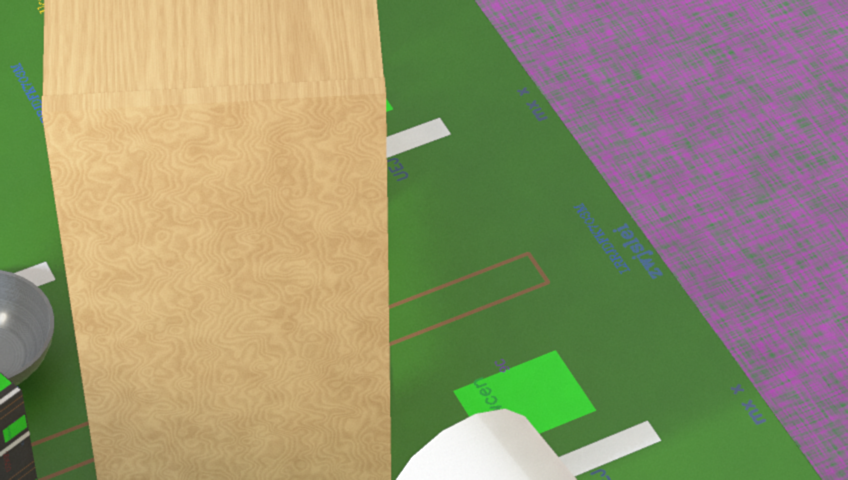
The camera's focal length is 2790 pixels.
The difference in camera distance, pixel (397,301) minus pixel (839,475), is -0.89 metres.
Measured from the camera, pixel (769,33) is 3.60 metres away.
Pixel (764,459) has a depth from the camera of 2.15 metres.
